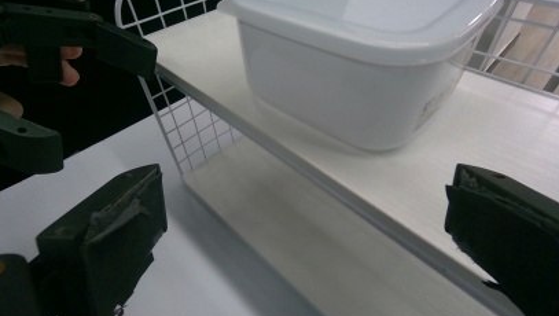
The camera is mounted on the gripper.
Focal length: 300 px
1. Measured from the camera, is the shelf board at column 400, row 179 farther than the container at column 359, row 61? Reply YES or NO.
YES
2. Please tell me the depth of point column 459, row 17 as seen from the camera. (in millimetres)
128
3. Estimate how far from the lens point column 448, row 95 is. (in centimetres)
18.6
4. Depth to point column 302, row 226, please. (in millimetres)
344
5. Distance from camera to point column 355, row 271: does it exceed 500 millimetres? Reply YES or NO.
NO
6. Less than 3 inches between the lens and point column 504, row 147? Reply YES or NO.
NO
